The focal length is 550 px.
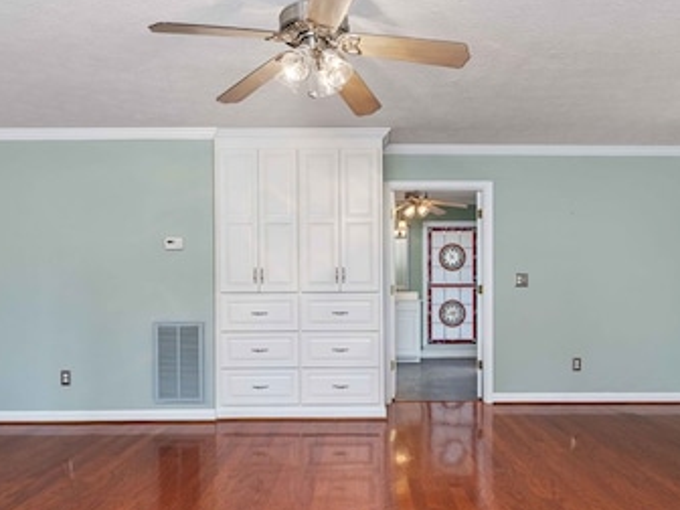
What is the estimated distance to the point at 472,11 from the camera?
2509 mm

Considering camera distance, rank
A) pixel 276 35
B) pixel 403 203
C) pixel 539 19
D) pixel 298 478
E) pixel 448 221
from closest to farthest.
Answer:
pixel 276 35
pixel 539 19
pixel 298 478
pixel 403 203
pixel 448 221

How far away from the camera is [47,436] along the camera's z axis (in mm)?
4123

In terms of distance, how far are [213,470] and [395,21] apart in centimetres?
268

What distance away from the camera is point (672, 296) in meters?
4.86

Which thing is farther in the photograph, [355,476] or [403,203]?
[403,203]

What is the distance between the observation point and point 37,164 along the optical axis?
15.2 ft

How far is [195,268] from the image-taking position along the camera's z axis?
4.57 metres

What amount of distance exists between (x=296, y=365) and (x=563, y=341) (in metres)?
2.46

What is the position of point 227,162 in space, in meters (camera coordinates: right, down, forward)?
(-0.90, -0.73, 4.59)

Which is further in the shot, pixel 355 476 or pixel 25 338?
pixel 25 338

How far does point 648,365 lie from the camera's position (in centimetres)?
482

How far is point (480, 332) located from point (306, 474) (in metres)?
2.54

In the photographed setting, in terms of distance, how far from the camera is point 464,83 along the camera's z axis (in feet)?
11.3

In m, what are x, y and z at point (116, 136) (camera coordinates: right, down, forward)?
(-1.80, -0.94, 4.61)

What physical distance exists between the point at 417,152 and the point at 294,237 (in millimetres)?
1428

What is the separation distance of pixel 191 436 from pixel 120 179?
7.08ft

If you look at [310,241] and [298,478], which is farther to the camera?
[310,241]

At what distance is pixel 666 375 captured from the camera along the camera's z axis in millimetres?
4798

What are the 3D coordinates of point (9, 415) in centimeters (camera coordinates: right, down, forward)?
(-268, 133, 451)

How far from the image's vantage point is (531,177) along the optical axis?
5.01 m

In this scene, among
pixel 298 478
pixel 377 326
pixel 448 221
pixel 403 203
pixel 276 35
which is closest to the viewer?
pixel 276 35

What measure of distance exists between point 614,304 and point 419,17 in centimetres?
354
